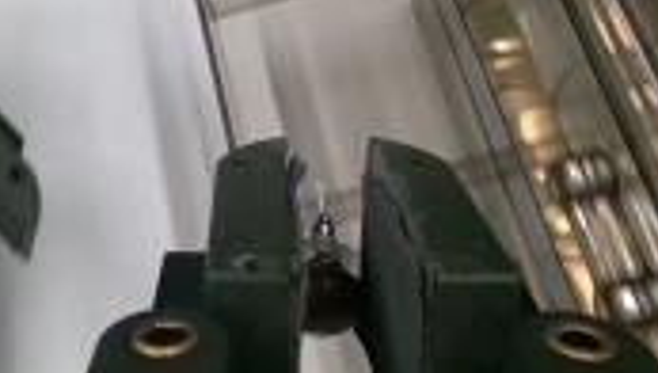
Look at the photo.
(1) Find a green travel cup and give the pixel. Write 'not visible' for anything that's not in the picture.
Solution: not visible
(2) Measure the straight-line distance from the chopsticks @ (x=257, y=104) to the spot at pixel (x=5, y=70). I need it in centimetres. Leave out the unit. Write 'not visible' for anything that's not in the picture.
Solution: not visible
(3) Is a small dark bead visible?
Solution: Yep.
